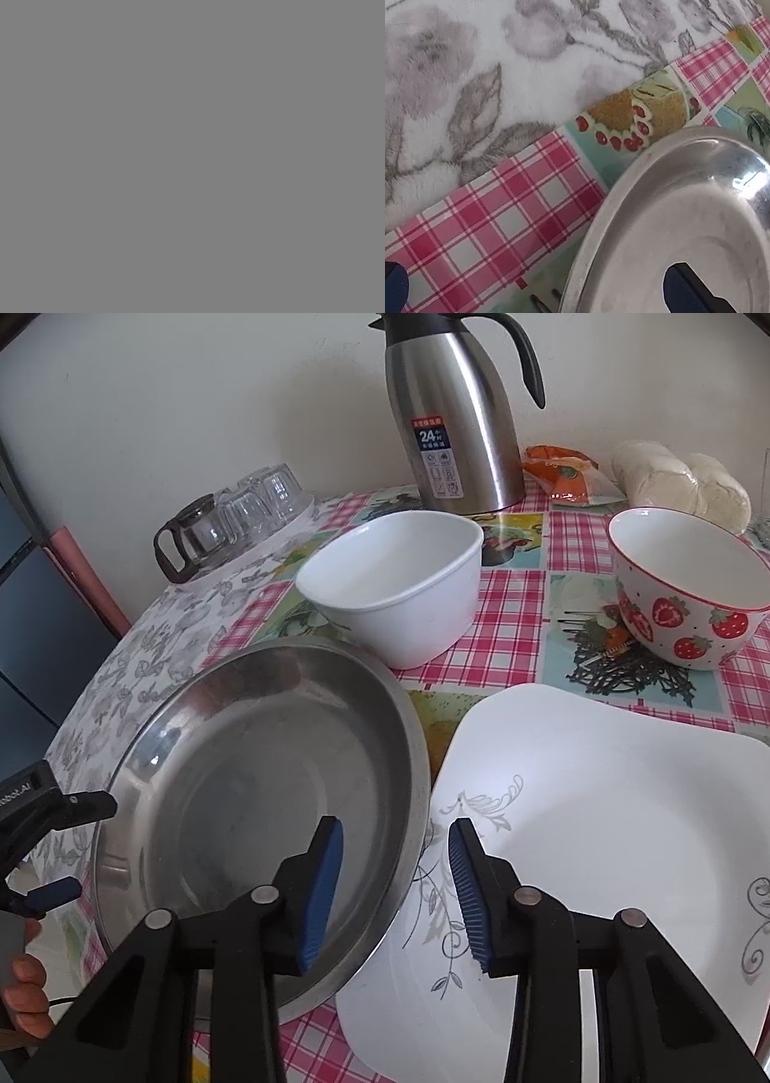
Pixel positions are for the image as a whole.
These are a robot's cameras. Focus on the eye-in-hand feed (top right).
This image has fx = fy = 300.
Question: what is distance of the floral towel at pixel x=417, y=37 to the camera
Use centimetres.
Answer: about 14.5 centimetres

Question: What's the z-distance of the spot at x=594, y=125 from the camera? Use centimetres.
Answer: about 17.0 centimetres

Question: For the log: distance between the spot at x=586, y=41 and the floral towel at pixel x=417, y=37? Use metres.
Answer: about 0.108 metres

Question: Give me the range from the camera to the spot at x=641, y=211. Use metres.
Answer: about 0.162 metres

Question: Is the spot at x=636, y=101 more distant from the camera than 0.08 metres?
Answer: yes

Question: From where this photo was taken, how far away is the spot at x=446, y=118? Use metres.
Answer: about 0.137 metres

